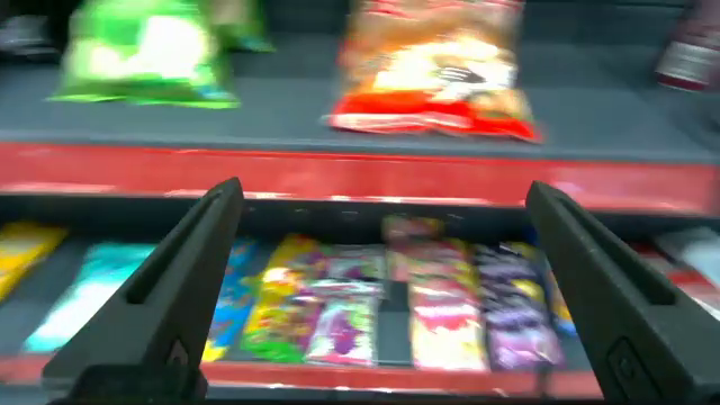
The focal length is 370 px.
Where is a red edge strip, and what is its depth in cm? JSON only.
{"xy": [73, 169], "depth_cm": 30.7}
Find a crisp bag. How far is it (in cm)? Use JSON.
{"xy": [429, 62], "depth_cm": 31.6}
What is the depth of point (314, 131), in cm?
32.3
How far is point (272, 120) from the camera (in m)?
0.334
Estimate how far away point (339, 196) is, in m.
0.308
